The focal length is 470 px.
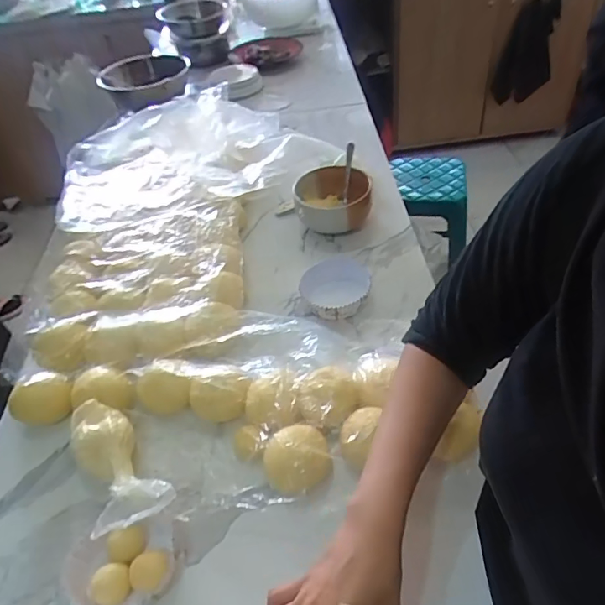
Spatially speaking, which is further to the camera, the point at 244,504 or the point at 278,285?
the point at 278,285

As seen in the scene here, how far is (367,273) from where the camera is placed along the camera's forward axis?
712mm

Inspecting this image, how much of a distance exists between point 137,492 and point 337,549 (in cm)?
22.8

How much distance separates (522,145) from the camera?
6.875 feet

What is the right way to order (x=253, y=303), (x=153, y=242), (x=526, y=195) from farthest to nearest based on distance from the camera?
(x=153, y=242) → (x=253, y=303) → (x=526, y=195)

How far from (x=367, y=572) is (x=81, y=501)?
0.35 meters

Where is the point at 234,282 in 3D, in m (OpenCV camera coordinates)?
(-0.096, -0.027, 0.687)

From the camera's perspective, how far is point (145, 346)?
622 millimetres

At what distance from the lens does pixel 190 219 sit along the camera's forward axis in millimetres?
787

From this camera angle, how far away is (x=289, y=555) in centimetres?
44.9

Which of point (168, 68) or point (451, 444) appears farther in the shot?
point (168, 68)

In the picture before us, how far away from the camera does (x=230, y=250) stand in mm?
731

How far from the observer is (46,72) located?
80.24 inches

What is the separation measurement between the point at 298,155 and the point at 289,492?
0.65 m

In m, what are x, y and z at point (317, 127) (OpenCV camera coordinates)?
(0.041, -0.430, 1.202)

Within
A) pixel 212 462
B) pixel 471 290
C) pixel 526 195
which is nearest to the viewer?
pixel 526 195

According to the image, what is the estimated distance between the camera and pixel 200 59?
1.35 metres

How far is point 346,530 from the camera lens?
1.118 ft

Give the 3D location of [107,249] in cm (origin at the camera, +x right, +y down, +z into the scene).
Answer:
(-29.8, -7.9, 75.6)

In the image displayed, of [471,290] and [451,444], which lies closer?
[471,290]

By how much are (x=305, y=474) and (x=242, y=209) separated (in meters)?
0.51

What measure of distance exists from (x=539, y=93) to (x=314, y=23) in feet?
4.04

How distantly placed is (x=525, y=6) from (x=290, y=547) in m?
2.12
